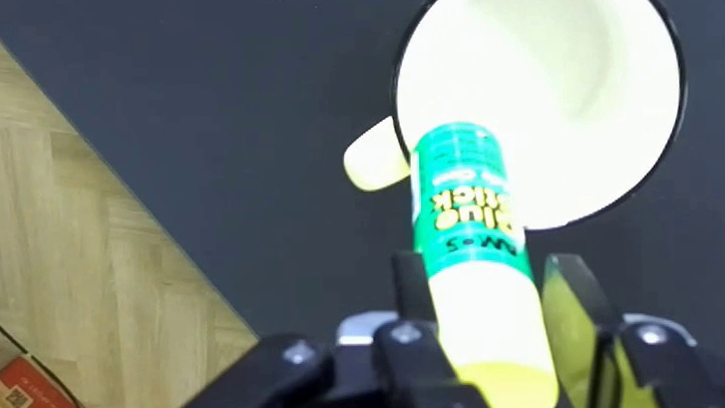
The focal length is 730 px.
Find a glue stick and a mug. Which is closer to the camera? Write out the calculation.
Glue stick: pixel (468, 230), depth ≈ 17.7 cm
Mug: pixel (539, 51), depth ≈ 23.3 cm
Comparison: 17.7 < 23.3
Closer to the camera: glue stick
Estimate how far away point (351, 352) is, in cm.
13.3
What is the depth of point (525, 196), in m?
0.252
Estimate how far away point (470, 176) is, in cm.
19.4
